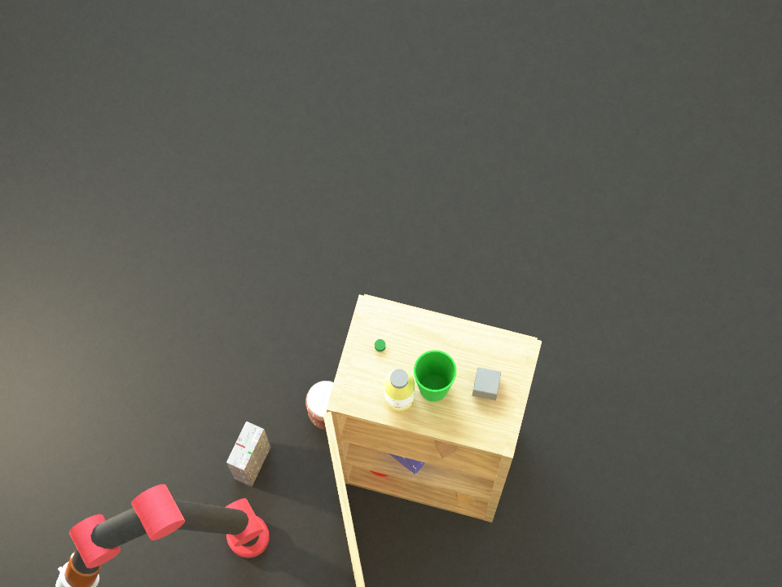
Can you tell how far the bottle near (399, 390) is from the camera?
2.52 m from the camera.
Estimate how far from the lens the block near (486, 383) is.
The camera is 2.58 m from the block near (486, 383).
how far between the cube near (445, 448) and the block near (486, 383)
Roughly 0.23 m in a straight line.
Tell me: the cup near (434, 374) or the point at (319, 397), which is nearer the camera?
The cup near (434, 374) is closer to the camera.
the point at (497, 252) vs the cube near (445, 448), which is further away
The point at (497, 252).
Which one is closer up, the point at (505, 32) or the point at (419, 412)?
The point at (419, 412) is in front.
